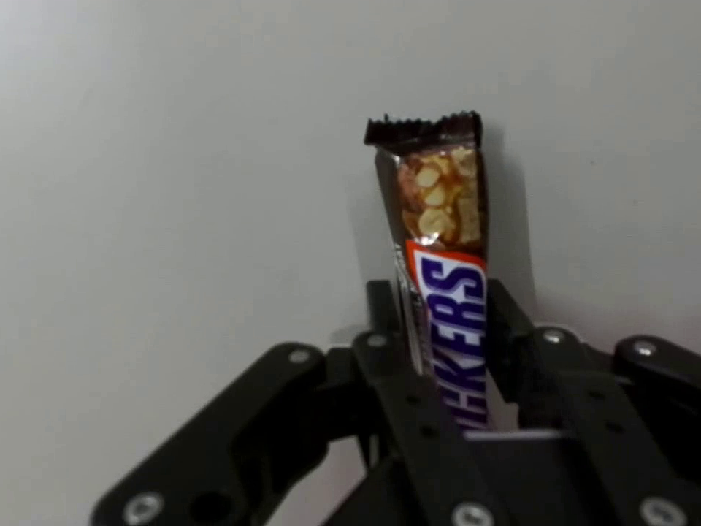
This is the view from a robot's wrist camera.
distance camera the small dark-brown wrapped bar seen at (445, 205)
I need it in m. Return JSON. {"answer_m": 0.142}
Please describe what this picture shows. A Snickers bar in a brown wrapper sits between the black fingers of a gripper, above a plain light-grey surface.
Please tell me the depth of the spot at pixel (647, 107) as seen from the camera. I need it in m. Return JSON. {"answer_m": 0.162}
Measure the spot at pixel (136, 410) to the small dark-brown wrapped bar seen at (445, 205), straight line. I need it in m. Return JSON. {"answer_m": 0.132}
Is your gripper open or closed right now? It is partly open, with its fingers on either side of a wrapped bar.
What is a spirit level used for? It is used to check whether a surface is perfectly horizontal or vertical.
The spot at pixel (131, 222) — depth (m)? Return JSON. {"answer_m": 0.174}
